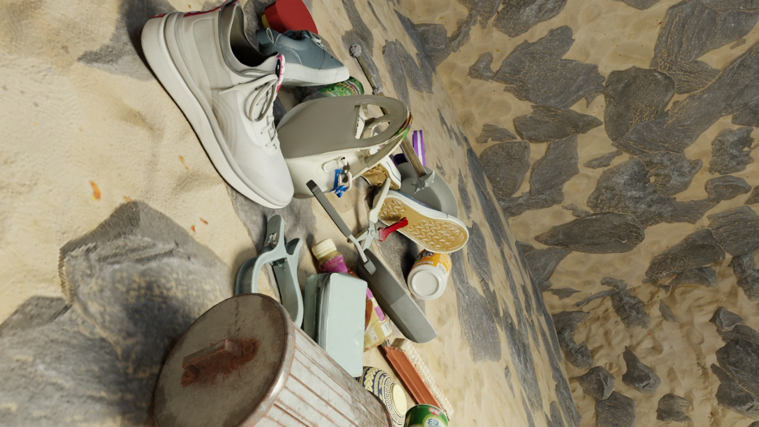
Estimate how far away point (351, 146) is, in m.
0.749
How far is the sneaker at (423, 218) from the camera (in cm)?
114.1
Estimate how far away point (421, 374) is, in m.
0.870
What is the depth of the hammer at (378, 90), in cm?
106.9
